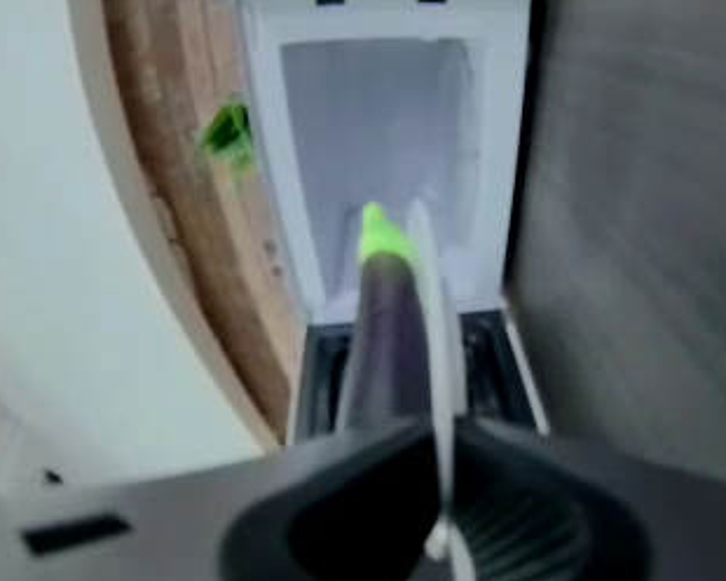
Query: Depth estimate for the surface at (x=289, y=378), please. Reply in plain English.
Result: The distance from the camera to the surface at (x=289, y=378) is 115.7 cm.
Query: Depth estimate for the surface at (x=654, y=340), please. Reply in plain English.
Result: The distance from the camera to the surface at (x=654, y=340) is 14.7 cm.
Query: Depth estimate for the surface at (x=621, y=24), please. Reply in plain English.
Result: The distance from the camera to the surface at (x=621, y=24) is 12.8 cm.
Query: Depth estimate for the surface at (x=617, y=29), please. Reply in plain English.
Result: The distance from the camera to the surface at (x=617, y=29) is 13.3 cm.
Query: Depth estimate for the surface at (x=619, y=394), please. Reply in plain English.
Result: The distance from the camera to the surface at (x=619, y=394) is 18.3 cm.
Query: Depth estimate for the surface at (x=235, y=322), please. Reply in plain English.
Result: The distance from the camera to the surface at (x=235, y=322) is 100.2 cm.
